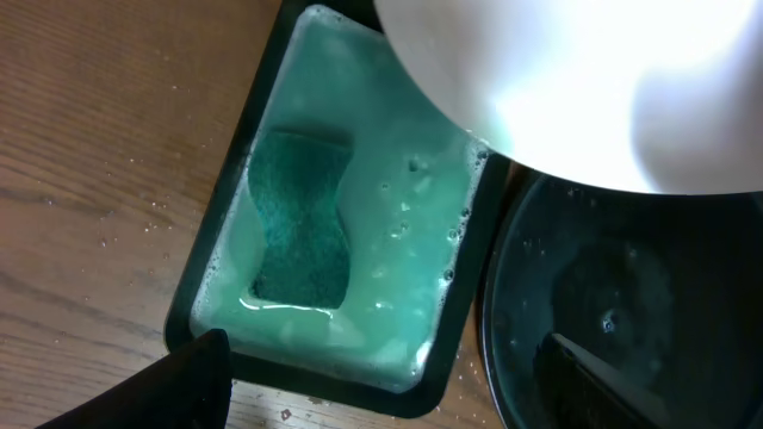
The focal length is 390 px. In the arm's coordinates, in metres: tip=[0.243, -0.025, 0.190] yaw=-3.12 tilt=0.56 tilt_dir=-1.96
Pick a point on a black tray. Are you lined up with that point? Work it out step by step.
Black tray: at (409, 404)
Spot straight below the gripper: (322, 277)
Error right in the image: about 0.063 m
Error up in the image: about -0.092 m
Image right, in the arm's axes = (cos(yaw), sin(yaw)) = (cos(-3.12), sin(-3.12)) = (-1.000, -0.022)
Image up, in the arm's axes = (-sin(yaw), cos(yaw)) = (0.022, -1.000)
Move = error right * image right + error up * image up = 0.063 * (-1.000, -0.022) + (-0.092) * (0.022, -1.000) = (-0.065, 0.091) m
Goal = tip + move = (0.243, -0.025) + (-0.065, 0.091) = (0.178, 0.066) m
Distance to move = sqrt((-0.065)^2 + 0.091^2) = 0.112 m
Lined up (within 0.02 m)? 0.112 >= 0.02, so no
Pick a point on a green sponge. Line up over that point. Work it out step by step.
Green sponge: at (298, 166)
Spot straight below the gripper: (322, 277)
Error right in the image: about -0.016 m
Error up in the image: about 0.073 m
Image right, in the arm's axes = (cos(yaw), sin(yaw)) = (cos(-3.12), sin(-3.12)) = (-1.000, -0.022)
Image up, in the arm's axes = (-sin(yaw), cos(yaw)) = (0.022, -1.000)
Move = error right * image right + error up * image up = -0.016 * (-1.000, -0.022) + 0.073 * (0.022, -1.000) = (0.018, -0.073) m
Goal = tip + move = (0.243, -0.025) + (0.018, -0.073) = (0.261, -0.098) m
Distance to move = sqrt(0.018^2 + (-0.073)^2) = 0.075 m
Lined up before moving (within 0.02 m)? 0.075 >= 0.02, so no
